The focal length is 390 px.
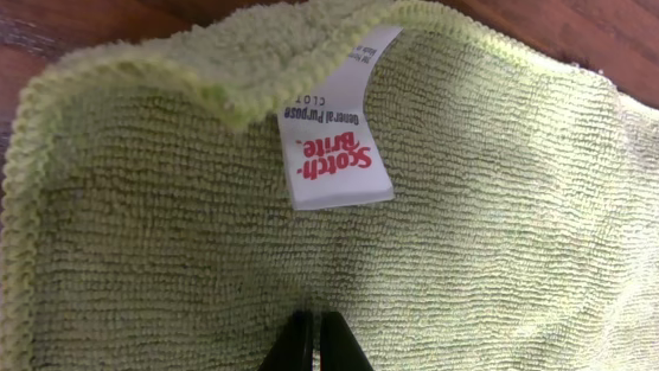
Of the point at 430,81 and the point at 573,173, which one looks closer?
the point at 430,81

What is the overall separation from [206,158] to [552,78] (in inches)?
3.81

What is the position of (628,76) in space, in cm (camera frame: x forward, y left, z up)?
(13.2, -10.0, 3.6)

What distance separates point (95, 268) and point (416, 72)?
7.8cm

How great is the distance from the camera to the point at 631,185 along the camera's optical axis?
0.138 meters

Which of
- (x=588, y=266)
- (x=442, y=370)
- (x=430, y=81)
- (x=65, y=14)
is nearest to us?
(x=65, y=14)

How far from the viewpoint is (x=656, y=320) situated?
6.89 inches

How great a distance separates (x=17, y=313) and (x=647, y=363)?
0.240 meters

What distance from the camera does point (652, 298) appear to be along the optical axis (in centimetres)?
16.8

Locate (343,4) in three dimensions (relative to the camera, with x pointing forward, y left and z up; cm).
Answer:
(7.4, -0.3, 3.4)

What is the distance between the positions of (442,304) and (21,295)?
97 millimetres

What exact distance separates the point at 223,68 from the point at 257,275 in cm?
4.3

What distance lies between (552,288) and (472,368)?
0.039 metres

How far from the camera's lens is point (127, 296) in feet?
0.228

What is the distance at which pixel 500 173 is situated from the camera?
0.111 metres

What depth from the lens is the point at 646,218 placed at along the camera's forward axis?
0.148m

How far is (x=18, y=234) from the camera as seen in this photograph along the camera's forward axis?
59mm

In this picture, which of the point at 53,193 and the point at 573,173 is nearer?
the point at 53,193

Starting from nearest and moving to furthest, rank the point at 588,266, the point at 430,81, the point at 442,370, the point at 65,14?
the point at 65,14
the point at 430,81
the point at 442,370
the point at 588,266

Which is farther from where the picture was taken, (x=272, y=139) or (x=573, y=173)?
(x=573, y=173)

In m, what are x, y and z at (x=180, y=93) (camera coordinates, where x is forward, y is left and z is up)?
(0.066, 0.026, 0.016)

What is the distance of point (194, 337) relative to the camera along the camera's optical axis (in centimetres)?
7.7

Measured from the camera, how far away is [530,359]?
13.4 centimetres
